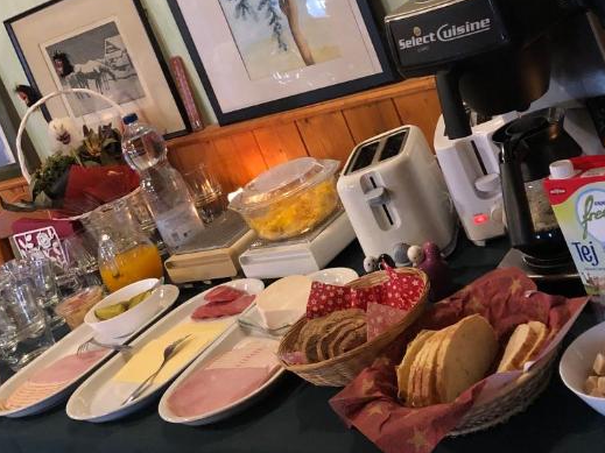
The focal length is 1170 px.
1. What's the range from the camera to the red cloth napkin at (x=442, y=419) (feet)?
3.7 ft.
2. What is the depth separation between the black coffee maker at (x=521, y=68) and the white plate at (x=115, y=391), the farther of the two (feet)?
0.9 ft.
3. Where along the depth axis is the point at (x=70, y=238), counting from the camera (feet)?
6.6 ft.
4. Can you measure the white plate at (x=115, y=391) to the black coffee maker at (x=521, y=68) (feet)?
2.3 ft.
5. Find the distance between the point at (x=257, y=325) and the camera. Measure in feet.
5.1 ft.
